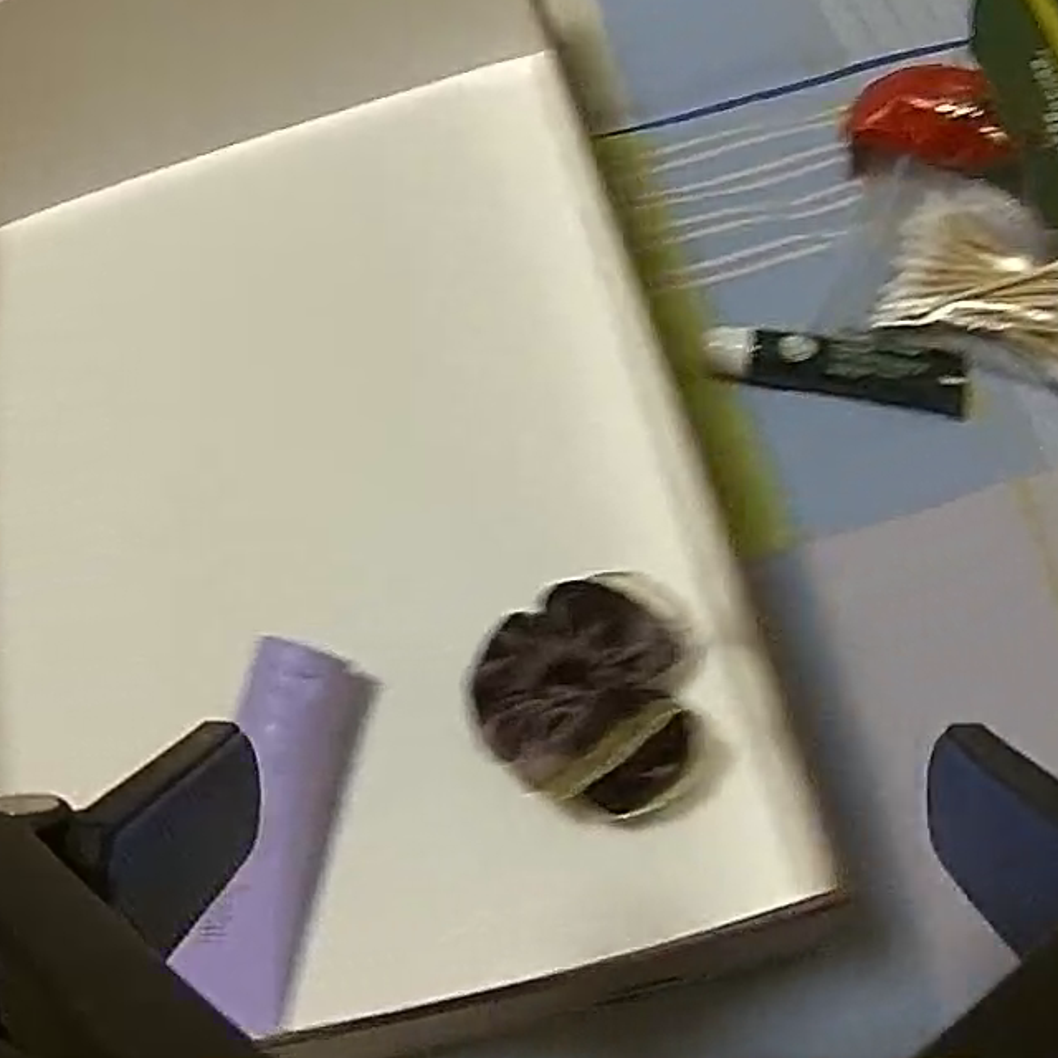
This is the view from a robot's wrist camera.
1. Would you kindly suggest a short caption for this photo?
Gripper above a tube and scrunchie
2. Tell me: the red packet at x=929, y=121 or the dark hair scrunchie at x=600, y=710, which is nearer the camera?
dark hair scrunchie
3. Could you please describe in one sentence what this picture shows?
A gripper with dark jaws hovers over a white surface holding a purple tube and a dark scrunchie-like item, with a small dark tube, a bundle of cotton swabs and a shiny red item on a patterned cloth beside it.
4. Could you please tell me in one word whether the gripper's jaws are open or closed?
Open
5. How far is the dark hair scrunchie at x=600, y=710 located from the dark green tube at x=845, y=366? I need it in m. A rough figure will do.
0.14
